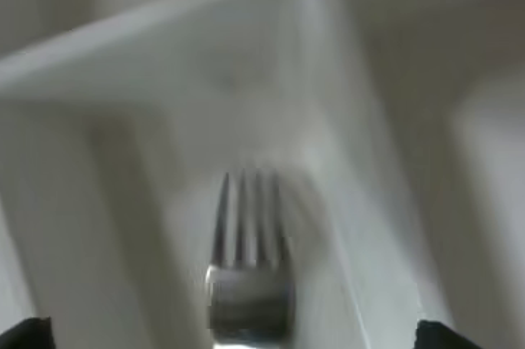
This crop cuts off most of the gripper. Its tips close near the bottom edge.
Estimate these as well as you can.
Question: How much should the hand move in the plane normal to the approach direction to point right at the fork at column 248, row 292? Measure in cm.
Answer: right 0.6; down 2.4

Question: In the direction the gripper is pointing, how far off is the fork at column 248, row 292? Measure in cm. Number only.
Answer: 4.5

